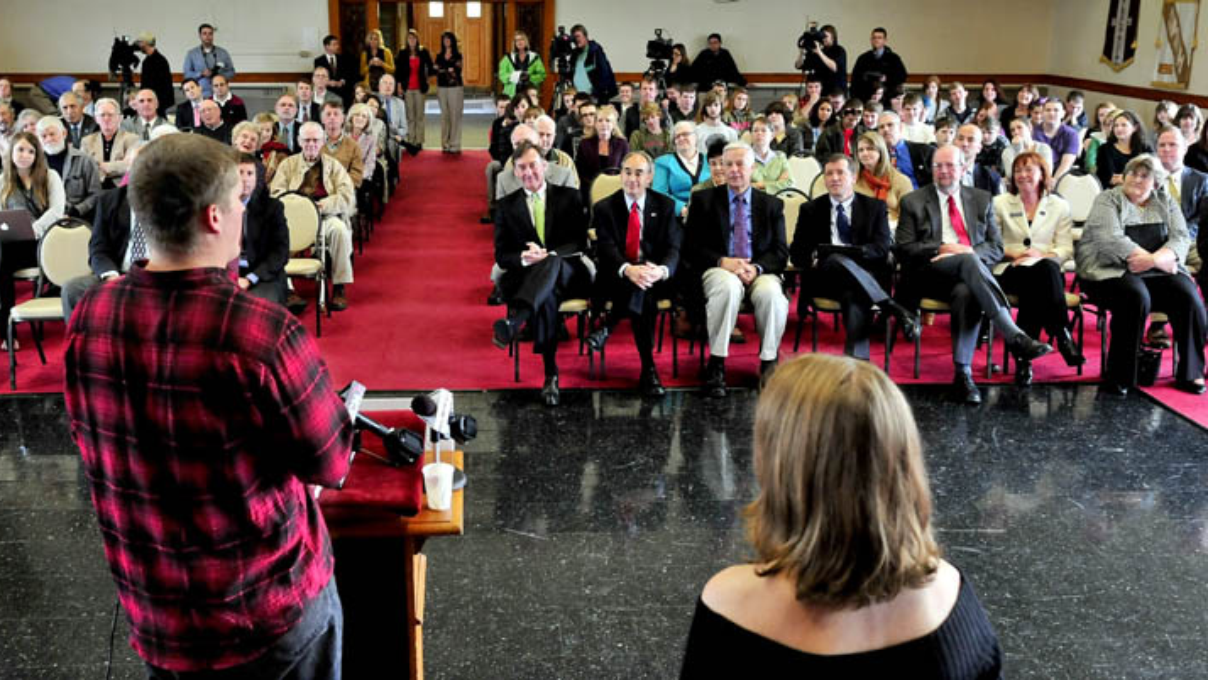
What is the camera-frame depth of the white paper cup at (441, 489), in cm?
242.4
